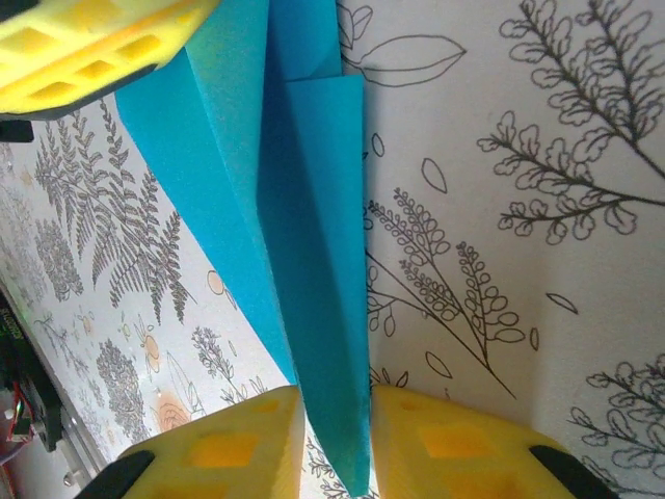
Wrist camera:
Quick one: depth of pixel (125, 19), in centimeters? 7.5 centimeters.
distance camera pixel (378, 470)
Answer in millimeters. 90 millimeters.
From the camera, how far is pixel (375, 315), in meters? 0.088 meters.
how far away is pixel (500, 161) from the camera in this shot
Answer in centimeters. 6.5 centimeters.
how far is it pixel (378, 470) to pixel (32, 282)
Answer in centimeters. 30.4 centimeters.
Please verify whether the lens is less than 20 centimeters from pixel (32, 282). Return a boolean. False
